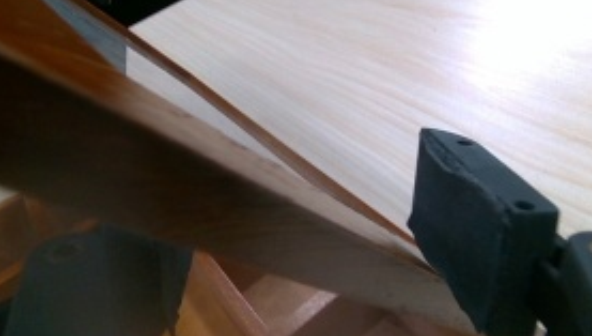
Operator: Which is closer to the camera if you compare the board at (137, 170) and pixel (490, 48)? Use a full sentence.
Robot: Looking at the board at (137, 170) and pixel (490, 48), what sits nearer the lens is the board at (137, 170).
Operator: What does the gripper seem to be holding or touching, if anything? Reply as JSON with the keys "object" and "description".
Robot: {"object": "wooden piece", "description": "a long brown wooden edge running diagonally between the fingers; it's unclear whether it is firmly gripped"}
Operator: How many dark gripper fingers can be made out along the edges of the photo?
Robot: There are two, one at the lower left and one at the right.
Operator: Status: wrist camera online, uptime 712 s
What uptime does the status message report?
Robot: 712 s
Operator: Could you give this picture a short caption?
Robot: Dark gripper fingers over wooden surfaces
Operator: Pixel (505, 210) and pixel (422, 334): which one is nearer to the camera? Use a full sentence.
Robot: Between pixel (422, 334) and pixel (505, 210), the nearer to the camera turns out to be pixel (505, 210).
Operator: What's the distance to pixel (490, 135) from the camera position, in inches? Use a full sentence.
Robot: Pixel (490, 135) is at a depth of 12.7 in.
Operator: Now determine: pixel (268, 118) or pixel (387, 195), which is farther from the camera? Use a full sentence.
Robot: Out of pixel (268, 118) and pixel (387, 195), the one further from the camera is pixel (268, 118).
